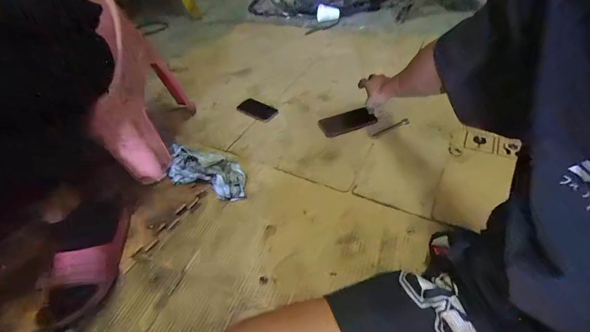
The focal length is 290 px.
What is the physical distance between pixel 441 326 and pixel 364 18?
1.35m

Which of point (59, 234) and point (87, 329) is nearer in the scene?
point (87, 329)

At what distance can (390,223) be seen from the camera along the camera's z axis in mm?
601

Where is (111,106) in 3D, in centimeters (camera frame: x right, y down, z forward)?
(-39.3, -12.8, 61.5)

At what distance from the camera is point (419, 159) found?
2.423ft

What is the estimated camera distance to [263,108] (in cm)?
90.8

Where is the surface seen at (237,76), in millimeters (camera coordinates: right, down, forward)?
(-228, -357, 1139)

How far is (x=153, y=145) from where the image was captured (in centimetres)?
71.5

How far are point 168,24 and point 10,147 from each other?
1202 mm

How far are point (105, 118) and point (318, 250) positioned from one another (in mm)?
530

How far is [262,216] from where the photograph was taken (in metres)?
0.65

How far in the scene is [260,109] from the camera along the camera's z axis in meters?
0.91

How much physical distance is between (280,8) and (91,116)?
1.21 metres

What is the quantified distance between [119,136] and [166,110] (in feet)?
1.10

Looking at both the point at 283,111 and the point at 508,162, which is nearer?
the point at 508,162

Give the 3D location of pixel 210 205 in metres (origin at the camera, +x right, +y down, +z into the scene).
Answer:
(-0.199, 0.092, 0.673)

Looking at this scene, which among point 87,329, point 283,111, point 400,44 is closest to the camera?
point 87,329

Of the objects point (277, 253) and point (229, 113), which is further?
point (229, 113)

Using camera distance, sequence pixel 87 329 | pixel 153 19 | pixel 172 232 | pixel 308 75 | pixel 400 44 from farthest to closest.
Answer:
pixel 153 19
pixel 400 44
pixel 308 75
pixel 172 232
pixel 87 329

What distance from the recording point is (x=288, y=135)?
82.8cm

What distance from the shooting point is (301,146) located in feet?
2.60

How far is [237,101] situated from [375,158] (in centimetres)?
51.6

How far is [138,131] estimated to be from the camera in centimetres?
67.9
